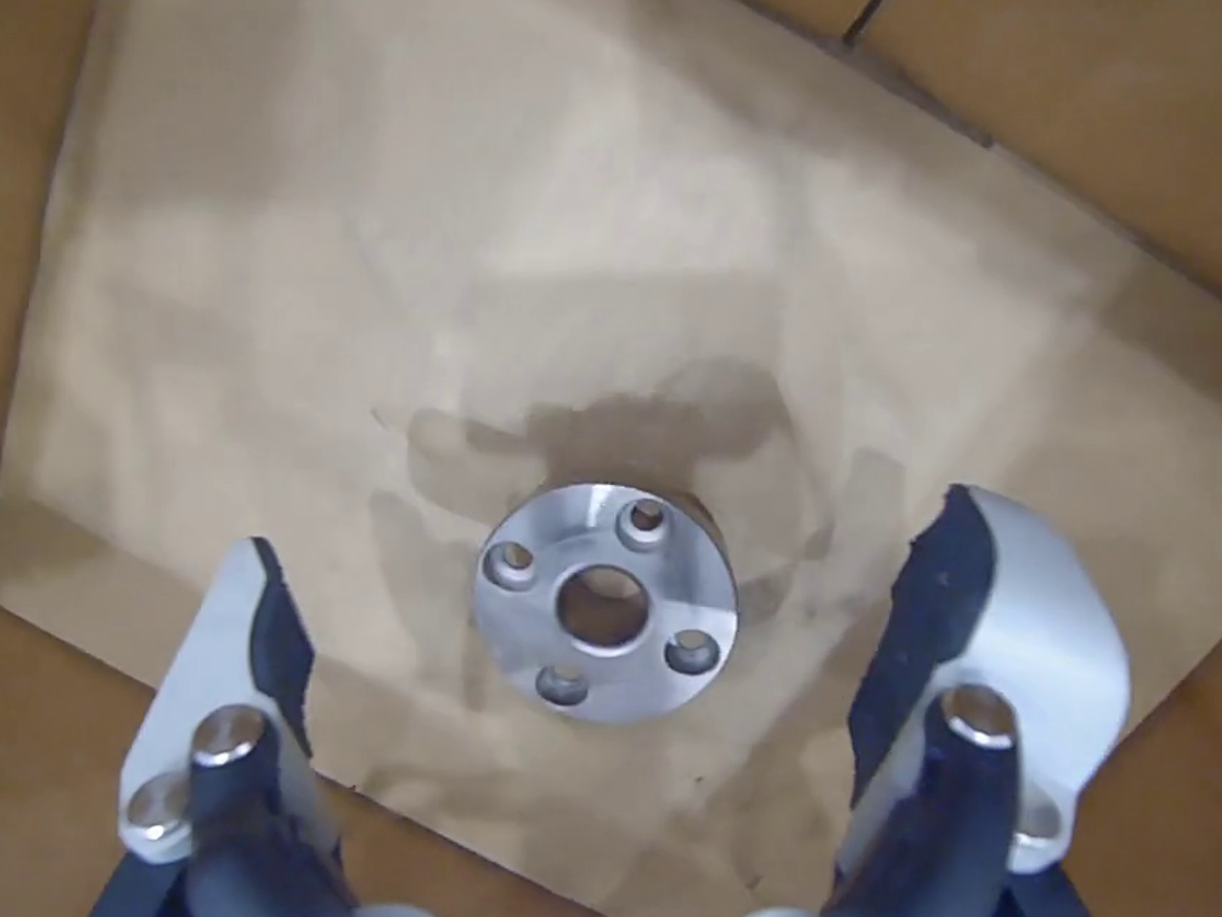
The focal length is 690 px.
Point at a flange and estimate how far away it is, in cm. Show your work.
Location: (601, 593)
Edges: (474, 602), (736, 602)
Apparent size = 736 - 474 = 262 px
Real size ≈ 5.4 cm
Depth = focal length · real size / apparent size = 690 · 5.4 / 262 = 14.2 cm
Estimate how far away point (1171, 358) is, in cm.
13.2
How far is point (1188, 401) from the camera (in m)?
0.134
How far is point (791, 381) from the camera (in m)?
0.143
